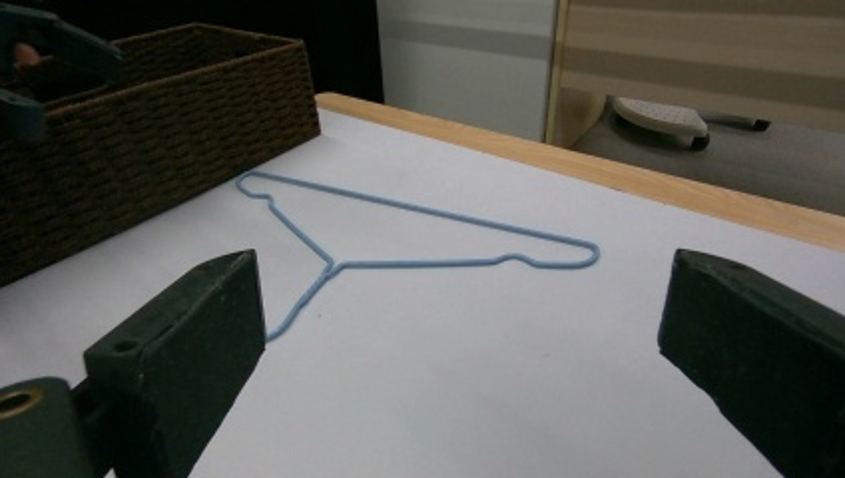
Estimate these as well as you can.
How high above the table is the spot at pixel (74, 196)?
5.3 cm
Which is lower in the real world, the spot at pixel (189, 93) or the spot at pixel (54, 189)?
the spot at pixel (54, 189)
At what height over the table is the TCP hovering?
16.4 cm
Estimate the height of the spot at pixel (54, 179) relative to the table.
7.3 cm
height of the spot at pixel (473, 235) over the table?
0.0 cm
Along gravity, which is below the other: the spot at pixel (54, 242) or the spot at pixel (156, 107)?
the spot at pixel (54, 242)
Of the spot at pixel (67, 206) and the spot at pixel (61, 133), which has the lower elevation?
the spot at pixel (67, 206)
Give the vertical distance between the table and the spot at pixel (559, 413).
0.0 cm
